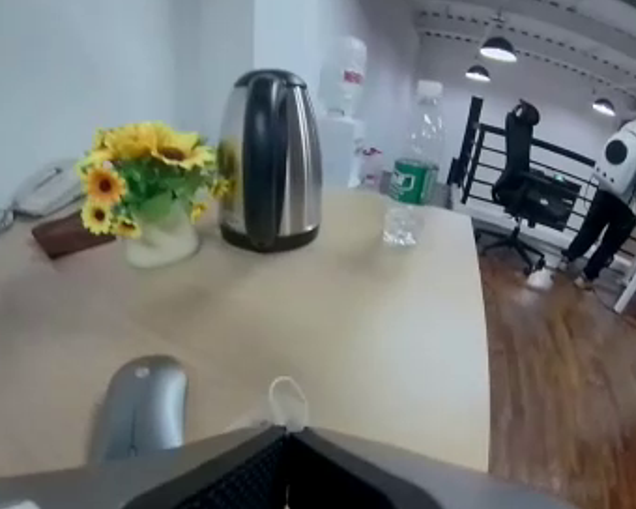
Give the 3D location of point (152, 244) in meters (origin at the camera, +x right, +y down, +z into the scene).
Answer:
(-0.196, -0.016, 0.306)

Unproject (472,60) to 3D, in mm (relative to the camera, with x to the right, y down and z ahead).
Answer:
(2549, -3226, 4021)

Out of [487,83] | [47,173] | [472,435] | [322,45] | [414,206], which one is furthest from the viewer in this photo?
[487,83]

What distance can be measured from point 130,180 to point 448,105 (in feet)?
17.752

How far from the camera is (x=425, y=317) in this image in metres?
0.291

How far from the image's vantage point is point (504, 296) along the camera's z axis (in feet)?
5.617

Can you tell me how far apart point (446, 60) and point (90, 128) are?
17.513ft

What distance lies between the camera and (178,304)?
274mm

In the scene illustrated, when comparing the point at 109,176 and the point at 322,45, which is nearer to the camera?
the point at 109,176

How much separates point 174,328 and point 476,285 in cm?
36.6

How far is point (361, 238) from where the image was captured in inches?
17.35

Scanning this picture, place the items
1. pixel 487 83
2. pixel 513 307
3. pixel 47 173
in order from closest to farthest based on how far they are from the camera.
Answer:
pixel 47 173
pixel 513 307
pixel 487 83

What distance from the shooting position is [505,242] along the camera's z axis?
7.328 ft

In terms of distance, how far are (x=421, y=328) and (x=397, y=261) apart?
0.433ft

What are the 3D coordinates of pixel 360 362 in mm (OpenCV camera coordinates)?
(37, 92, 232)

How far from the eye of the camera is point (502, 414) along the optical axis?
0.968 meters

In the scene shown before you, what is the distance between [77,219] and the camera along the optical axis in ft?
1.358

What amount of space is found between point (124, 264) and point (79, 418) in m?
0.226

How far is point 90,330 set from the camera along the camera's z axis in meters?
0.224

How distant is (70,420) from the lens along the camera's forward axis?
14.4 cm

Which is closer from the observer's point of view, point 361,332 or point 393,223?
point 361,332

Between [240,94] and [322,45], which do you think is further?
[322,45]

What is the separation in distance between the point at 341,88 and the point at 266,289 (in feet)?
5.206
